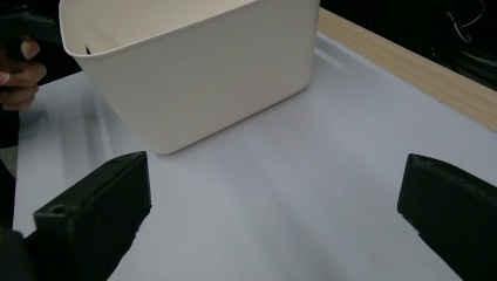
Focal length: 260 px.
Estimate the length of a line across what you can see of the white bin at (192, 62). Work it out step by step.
Actual size ≈ 24.8 cm
Opposite edges: (89, 76), (310, 76)
Size in pixels = 310 - 89 = 221 px
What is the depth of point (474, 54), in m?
1.182
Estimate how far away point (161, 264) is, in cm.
23.4
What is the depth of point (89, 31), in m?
0.312
